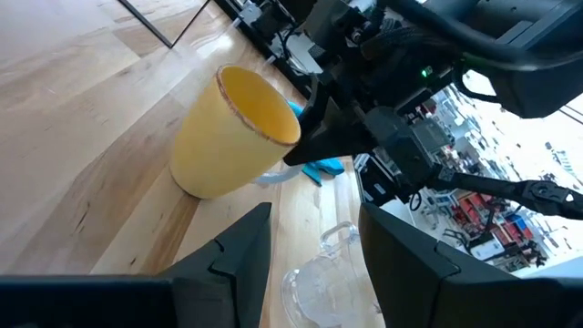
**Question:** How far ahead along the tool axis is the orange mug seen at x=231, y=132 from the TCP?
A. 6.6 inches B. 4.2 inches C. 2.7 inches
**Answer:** B

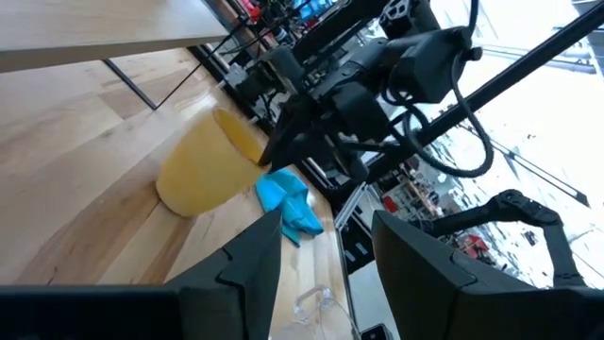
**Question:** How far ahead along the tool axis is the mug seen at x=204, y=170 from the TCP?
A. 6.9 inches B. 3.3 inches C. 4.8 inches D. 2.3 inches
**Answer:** A

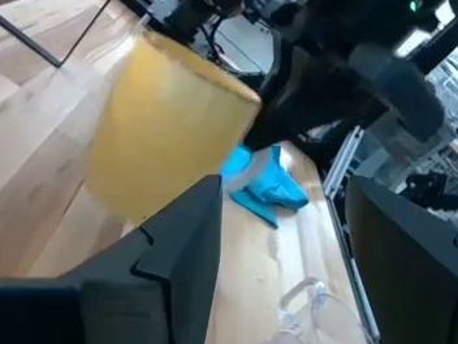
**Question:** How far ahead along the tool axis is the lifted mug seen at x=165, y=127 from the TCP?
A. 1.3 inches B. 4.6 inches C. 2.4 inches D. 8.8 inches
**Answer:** B

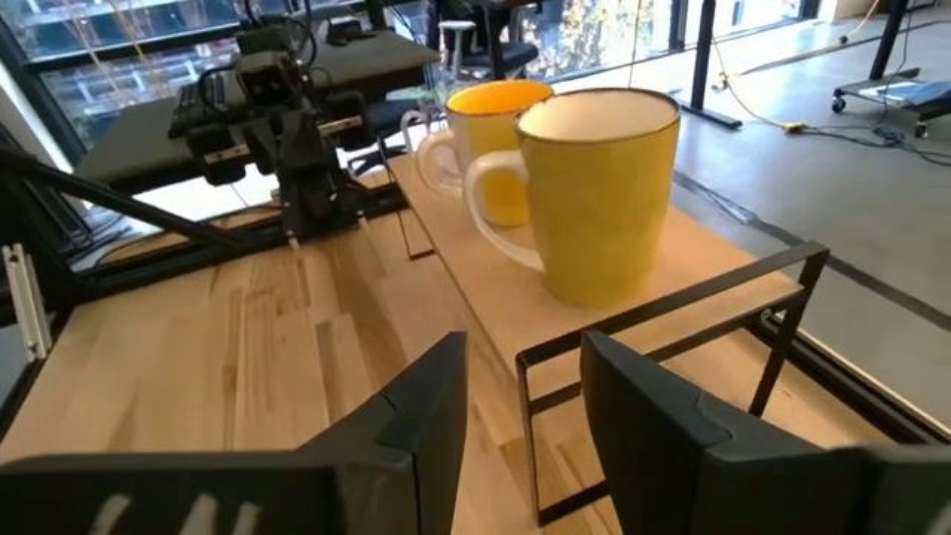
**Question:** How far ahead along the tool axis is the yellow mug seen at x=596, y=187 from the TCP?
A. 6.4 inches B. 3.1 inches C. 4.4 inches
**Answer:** A

